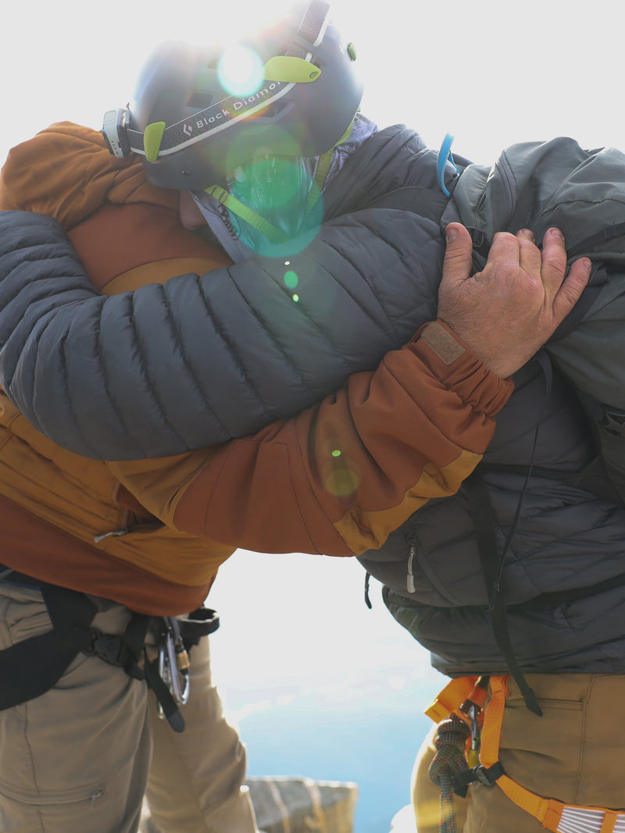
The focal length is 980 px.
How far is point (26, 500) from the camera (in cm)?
113.9
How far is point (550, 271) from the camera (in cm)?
91.4
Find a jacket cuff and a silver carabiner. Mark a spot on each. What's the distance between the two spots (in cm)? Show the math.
Jacket cuff: pixel (462, 368), depth ≈ 89.8 cm
Silver carabiner: pixel (173, 663), depth ≈ 132.0 cm
Offset in the image plane ≈ 49.8 cm
Depth offset = 132.0 - 89.8 = 42.2 cm
Straight-line distance = sqrt(offset in the image plane^2 + depth offset^2) = sqrt(49.8^2 + 42.2^2) = 65.3 cm
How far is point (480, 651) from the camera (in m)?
1.10
